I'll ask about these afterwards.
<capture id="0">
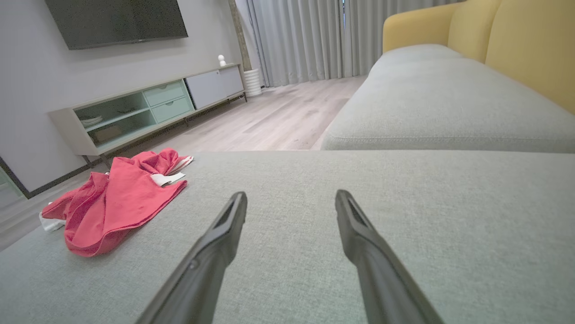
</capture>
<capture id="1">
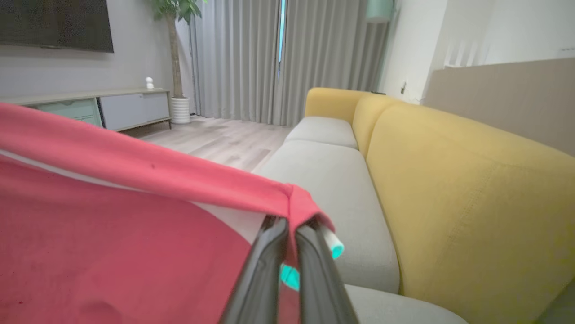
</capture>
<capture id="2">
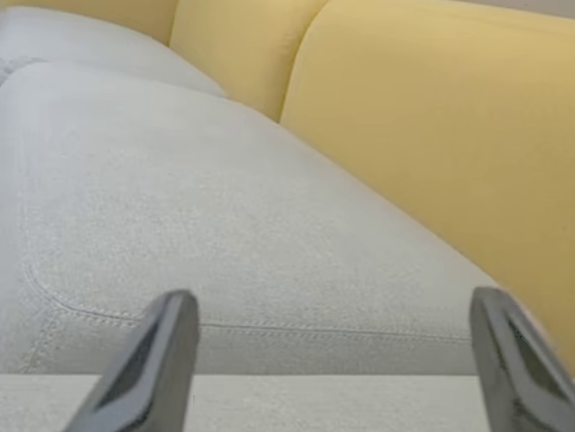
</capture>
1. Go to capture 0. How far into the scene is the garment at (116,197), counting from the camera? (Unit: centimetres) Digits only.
32.9
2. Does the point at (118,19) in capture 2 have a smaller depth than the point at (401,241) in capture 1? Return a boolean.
False
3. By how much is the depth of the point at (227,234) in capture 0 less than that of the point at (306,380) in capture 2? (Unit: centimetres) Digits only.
34.1
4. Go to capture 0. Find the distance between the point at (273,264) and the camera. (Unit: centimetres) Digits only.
21.2
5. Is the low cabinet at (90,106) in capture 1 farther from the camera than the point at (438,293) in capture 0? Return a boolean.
True
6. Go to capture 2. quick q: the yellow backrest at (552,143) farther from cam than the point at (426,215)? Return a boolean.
False
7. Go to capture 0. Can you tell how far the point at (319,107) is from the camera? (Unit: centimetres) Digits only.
213.1
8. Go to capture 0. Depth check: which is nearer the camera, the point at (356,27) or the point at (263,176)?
point at (263,176)
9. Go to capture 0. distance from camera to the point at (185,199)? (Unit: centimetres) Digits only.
34.1
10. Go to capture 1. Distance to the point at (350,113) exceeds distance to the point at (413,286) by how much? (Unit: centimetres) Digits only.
195.8
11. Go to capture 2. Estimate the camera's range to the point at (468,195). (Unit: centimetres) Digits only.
96.8
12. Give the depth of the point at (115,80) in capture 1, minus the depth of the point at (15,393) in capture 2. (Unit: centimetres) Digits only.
203.2
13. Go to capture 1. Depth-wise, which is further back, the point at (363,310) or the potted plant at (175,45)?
potted plant at (175,45)
